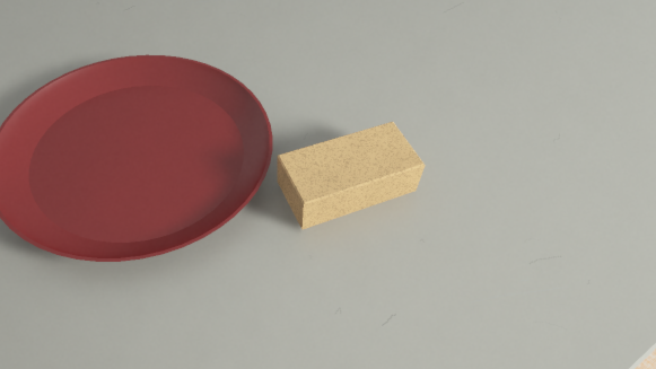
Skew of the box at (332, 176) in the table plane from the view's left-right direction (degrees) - 25°
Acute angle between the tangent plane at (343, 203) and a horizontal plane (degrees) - 90°
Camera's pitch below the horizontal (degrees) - 51°
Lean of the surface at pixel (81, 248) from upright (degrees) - 56°
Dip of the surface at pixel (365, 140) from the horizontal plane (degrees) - 0°
